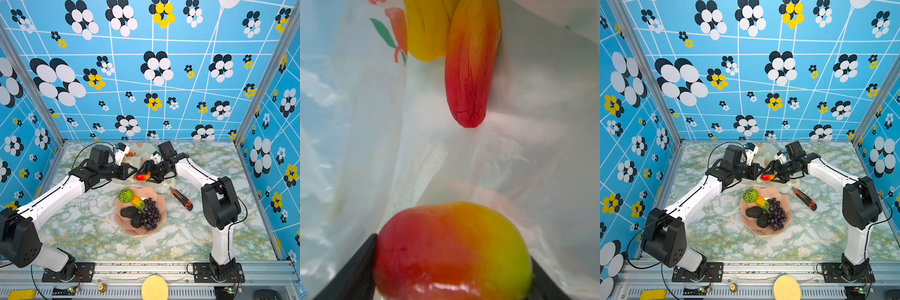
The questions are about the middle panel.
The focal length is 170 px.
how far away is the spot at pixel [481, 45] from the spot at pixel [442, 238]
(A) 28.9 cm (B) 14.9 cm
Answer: B
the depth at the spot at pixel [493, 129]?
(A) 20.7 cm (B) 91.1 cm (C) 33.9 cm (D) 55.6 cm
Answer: A
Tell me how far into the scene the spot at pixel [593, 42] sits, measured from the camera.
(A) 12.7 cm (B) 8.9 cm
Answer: A
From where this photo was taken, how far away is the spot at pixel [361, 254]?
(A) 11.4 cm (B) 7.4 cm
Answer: B
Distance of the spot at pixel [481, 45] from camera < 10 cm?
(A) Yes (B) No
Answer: B
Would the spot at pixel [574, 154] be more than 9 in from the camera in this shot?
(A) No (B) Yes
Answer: A
